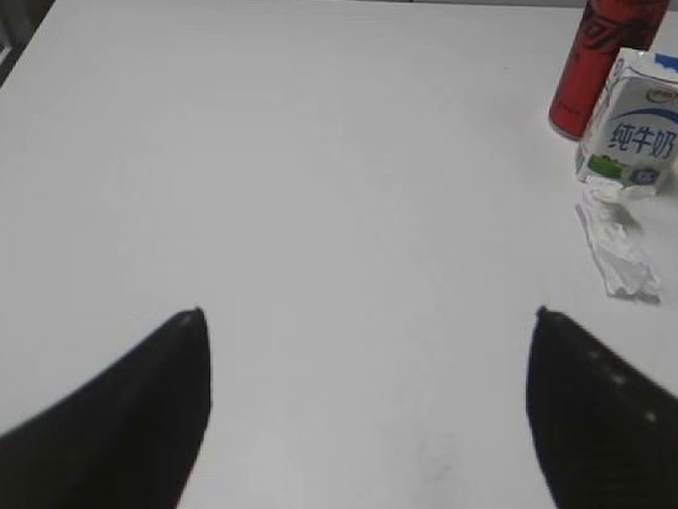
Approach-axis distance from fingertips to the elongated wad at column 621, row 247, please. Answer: 30.0 cm
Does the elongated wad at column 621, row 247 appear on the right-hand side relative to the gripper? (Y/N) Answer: Y
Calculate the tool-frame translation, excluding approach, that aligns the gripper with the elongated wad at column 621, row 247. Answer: 18.9 cm to the right / 12.3 cm down
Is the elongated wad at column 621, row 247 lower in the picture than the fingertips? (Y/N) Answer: N
